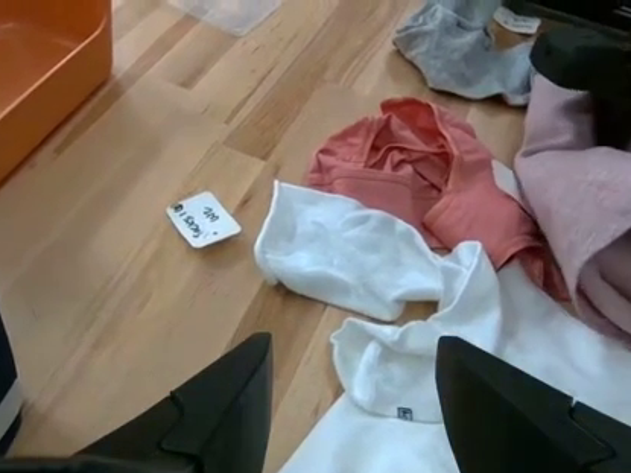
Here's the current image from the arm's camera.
What's the range from the camera to the paper tag near 206,225? Round it.
Roughly 13 inches
